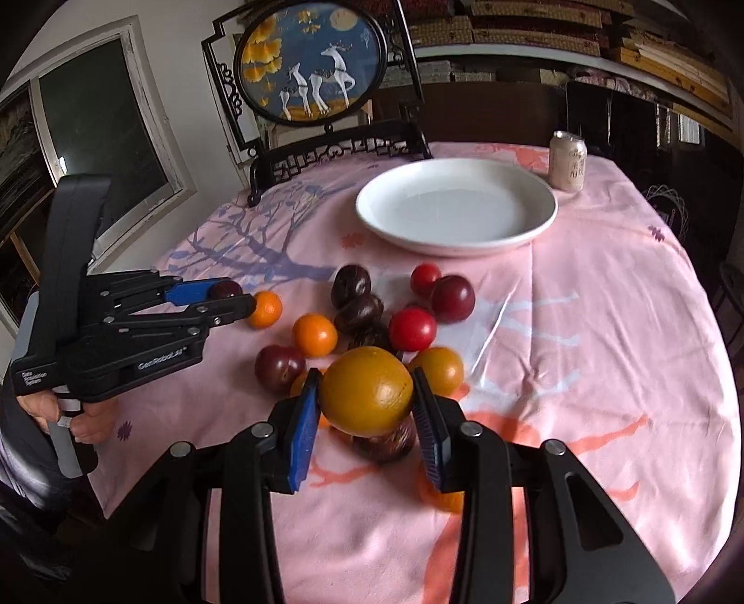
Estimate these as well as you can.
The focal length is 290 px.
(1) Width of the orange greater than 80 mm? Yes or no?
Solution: no
